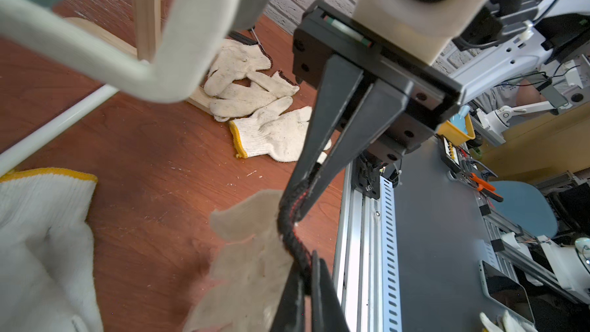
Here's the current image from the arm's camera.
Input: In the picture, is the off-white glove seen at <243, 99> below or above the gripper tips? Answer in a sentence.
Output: The off-white glove seen at <243, 99> appears above the gripper tips in the picture.
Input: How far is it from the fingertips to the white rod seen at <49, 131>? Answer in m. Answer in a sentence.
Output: The Euclidean distance from the gripper fingertips to the white rod seen at <49, 131> is 0.317m.
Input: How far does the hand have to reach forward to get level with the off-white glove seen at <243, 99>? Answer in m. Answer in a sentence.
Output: To be level with the off-white glove seen at <243, 99>, the gripper must still advance 0.326m.
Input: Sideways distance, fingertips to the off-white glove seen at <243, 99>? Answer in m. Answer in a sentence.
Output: The lateral move that lines the hand up with the off-white glove seen at <243, 99> is 0.120m to the left.
